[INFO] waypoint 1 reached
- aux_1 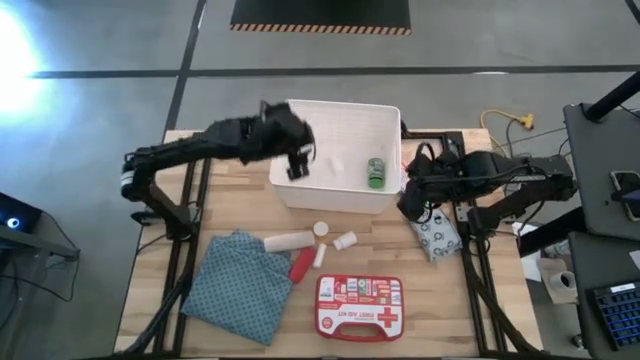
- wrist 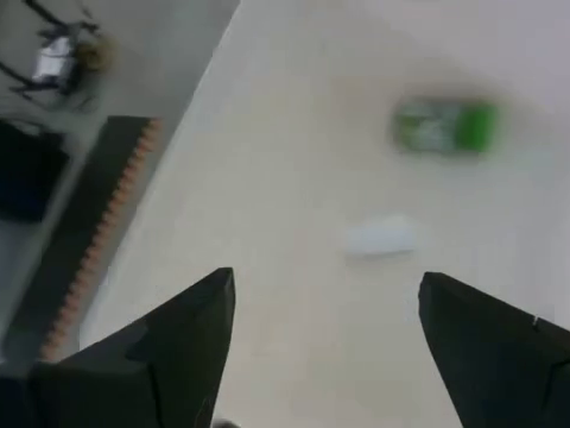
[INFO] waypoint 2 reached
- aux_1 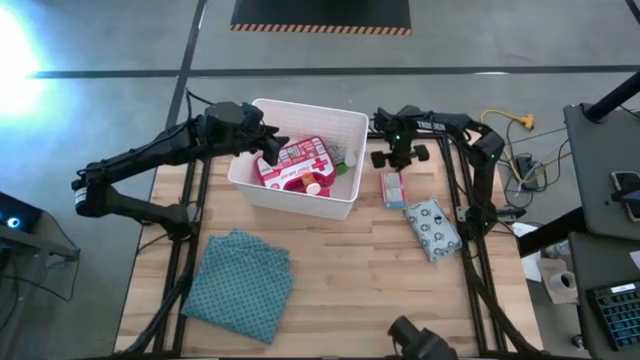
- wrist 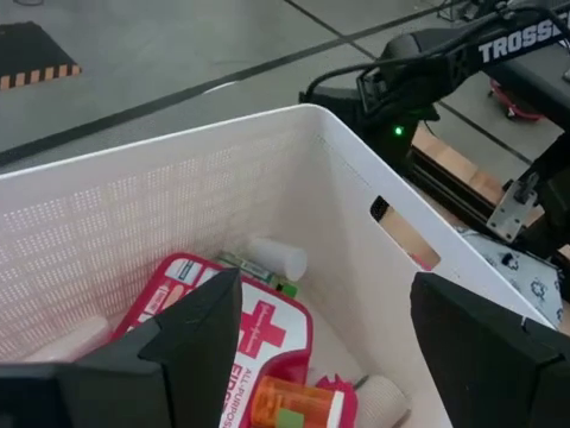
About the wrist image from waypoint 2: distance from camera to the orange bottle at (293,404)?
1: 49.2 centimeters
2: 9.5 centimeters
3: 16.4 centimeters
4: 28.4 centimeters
4
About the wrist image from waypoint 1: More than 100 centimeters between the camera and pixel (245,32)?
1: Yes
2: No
2
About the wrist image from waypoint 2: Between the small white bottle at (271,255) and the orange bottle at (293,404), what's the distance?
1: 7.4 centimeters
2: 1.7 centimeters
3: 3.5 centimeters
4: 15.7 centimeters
4
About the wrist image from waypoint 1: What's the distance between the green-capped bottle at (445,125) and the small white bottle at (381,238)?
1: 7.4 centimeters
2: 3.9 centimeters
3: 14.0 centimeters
3
